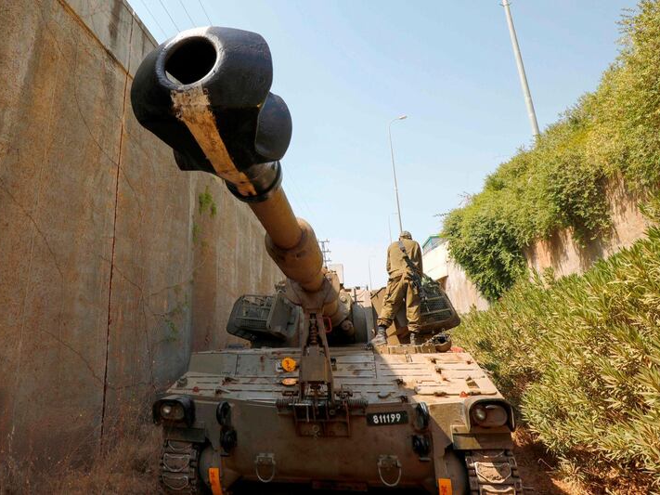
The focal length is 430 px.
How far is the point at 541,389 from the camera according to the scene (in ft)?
16.1

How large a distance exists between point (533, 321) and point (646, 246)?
2.86 meters

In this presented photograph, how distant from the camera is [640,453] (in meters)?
3.31

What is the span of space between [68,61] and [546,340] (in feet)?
20.3

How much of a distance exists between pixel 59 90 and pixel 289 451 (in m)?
4.28

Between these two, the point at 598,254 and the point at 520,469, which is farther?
the point at 598,254

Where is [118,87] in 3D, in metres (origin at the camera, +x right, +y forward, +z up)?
(-2.75, 5.54, 2.08)

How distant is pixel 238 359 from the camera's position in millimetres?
4305

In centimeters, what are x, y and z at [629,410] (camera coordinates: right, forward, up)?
(240, 355, -131)

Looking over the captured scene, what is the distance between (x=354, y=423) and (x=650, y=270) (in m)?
2.70

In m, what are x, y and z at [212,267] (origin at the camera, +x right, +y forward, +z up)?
(-2.44, 8.85, -0.42)

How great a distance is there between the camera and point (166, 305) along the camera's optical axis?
6.63 metres

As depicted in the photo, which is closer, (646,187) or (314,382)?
(314,382)

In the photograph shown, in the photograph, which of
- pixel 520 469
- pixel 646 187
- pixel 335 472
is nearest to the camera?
pixel 335 472

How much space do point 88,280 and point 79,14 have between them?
2987 millimetres

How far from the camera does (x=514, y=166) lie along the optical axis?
48.2 ft

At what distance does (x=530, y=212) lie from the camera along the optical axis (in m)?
12.0

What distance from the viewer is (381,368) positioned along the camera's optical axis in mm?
4029

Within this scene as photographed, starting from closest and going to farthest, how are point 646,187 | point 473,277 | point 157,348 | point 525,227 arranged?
point 157,348 < point 646,187 < point 525,227 < point 473,277

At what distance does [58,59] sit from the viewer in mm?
4470

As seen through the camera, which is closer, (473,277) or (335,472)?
(335,472)

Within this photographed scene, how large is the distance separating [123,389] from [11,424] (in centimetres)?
171

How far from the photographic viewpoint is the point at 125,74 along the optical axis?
225 inches
